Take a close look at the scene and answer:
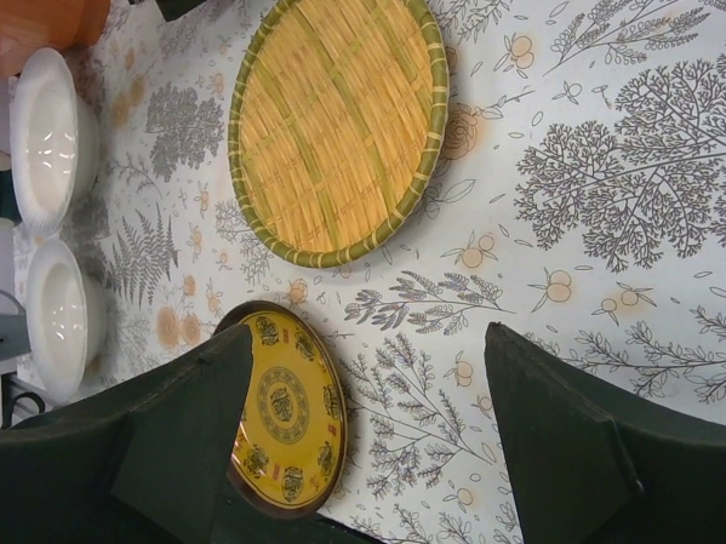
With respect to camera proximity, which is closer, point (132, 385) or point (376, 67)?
point (132, 385)

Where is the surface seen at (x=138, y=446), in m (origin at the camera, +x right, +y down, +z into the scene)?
(-0.037, 0.029, 0.078)

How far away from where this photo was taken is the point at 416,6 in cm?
24.0

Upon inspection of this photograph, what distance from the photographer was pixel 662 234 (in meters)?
0.194

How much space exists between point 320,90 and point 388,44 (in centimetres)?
5.9

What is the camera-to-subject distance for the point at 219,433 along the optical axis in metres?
0.118

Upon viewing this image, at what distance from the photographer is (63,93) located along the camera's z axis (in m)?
0.539

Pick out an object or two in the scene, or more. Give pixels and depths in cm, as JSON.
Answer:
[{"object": "amber plate", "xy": [287, 412], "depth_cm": 33.9}]

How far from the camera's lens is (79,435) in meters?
0.064

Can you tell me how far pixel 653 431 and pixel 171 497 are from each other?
84mm

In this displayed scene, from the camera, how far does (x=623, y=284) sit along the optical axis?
20.4cm

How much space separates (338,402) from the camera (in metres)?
0.292

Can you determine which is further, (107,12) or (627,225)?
(107,12)

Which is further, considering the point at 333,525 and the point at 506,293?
the point at 333,525

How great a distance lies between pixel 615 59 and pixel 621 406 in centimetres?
18.0

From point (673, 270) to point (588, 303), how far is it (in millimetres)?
36

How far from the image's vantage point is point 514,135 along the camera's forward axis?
233 millimetres

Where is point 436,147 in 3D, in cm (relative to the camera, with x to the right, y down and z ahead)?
(3.7, -6.2, 23.6)
